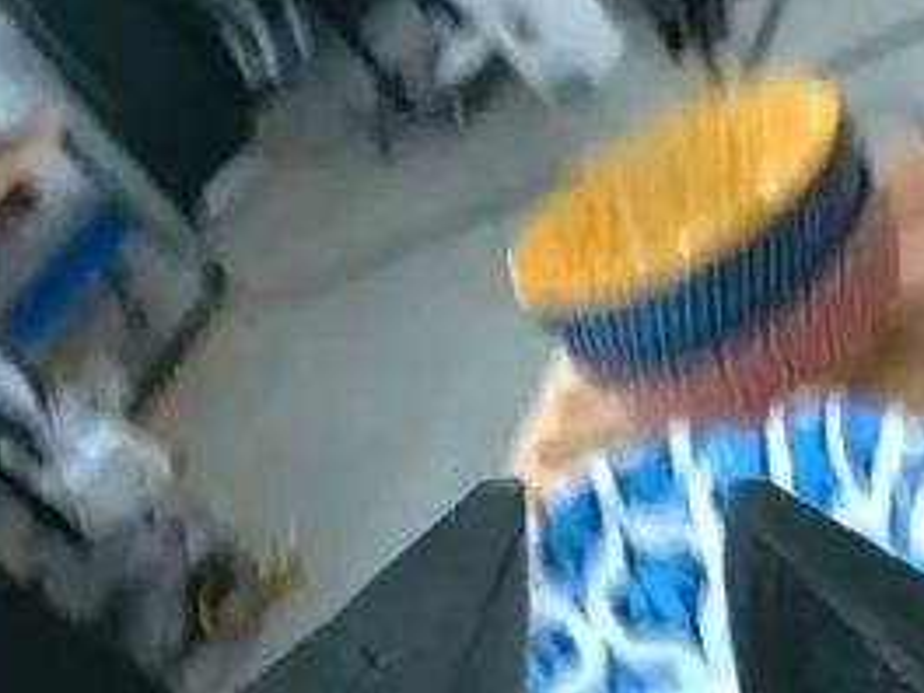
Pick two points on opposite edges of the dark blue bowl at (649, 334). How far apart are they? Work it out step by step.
Physical size ≈ 10.1 cm
Opposite edges: (581, 362), (869, 183)
Size in the image = √((869 - 581)² + (362 - 183)²) = 339 px
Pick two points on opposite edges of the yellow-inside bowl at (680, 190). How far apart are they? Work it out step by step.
Physical size ≈ 11.6 cm
Opposite edges: (513, 284), (837, 104)
Size in the image = √((837 - 513)² + (284 - 104)²) = 371 px
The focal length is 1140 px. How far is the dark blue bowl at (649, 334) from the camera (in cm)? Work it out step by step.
Depth = focal length · physical size / size in the image = 1140 · 10.1 / 339 = 34.0 cm
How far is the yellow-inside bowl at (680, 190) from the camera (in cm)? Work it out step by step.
Depth = focal length · physical size / size in the image = 1140 · 11.6 / 371 = 35.6 cm
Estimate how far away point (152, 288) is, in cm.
525.1
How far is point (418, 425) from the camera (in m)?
2.99
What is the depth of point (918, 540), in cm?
23.6
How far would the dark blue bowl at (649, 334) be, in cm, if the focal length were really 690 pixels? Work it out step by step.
Depth = focal length · physical size / size in the image = 690 · 10.1 / 339 = 20.6 cm
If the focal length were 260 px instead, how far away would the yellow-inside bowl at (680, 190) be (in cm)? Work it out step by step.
Depth = focal length · physical size / size in the image = 260 · 11.6 / 371 = 8.1 cm
